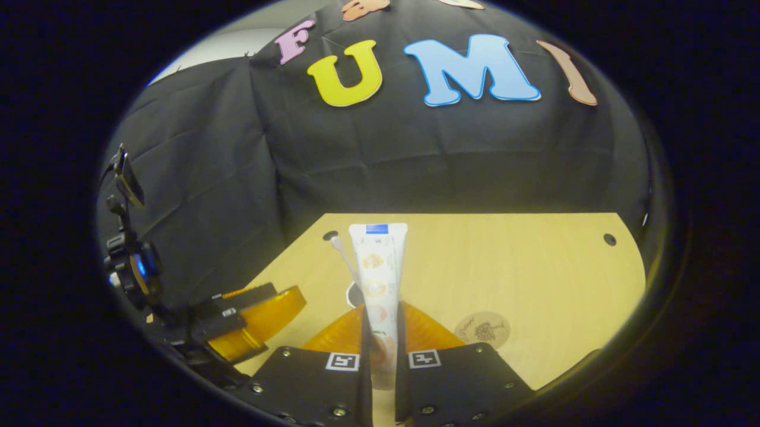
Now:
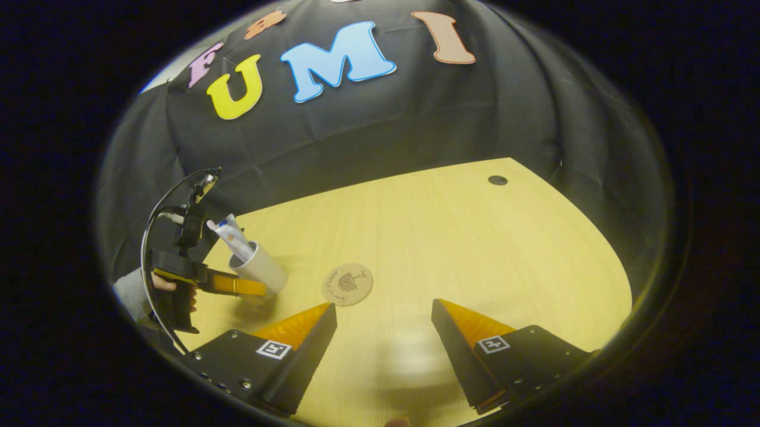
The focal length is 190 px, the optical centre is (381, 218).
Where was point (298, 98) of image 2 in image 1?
[429, 101]
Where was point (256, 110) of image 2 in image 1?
[372, 102]
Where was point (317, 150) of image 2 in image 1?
[446, 165]
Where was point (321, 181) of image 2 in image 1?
[440, 199]
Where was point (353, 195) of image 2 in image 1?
[481, 225]
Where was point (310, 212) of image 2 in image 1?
[430, 234]
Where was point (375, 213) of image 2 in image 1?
[510, 253]
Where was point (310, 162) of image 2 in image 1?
[433, 176]
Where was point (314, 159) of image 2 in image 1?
[439, 174]
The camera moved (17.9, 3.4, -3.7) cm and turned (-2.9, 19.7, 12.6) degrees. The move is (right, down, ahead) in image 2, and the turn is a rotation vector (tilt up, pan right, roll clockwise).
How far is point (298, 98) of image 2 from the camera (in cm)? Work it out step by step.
In image 1: (429, 101)
Lens distortion: too large to triangulate
Depth ≈ 46.9 cm
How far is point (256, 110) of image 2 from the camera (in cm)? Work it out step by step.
In image 1: (372, 102)
Lens distortion: too large to triangulate
Depth ≈ 47.6 cm
